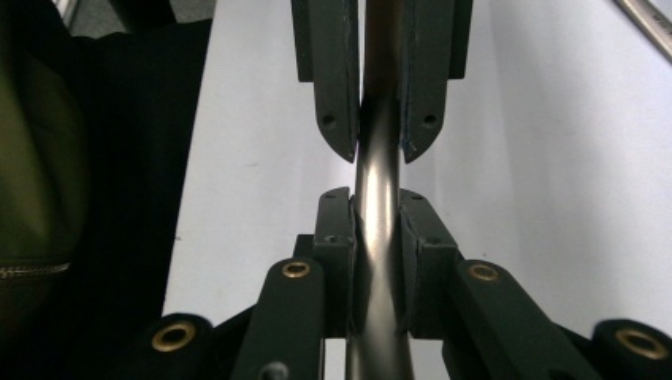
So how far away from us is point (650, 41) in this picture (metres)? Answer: 0.167 metres.
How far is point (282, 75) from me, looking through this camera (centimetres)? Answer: 17.5 centimetres.
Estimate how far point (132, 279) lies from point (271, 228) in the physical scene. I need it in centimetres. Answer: 9.8 centimetres.
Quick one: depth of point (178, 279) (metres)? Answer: 0.144 metres.
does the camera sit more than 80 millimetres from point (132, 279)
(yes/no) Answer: Yes.
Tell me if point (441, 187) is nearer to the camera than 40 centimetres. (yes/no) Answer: Yes.
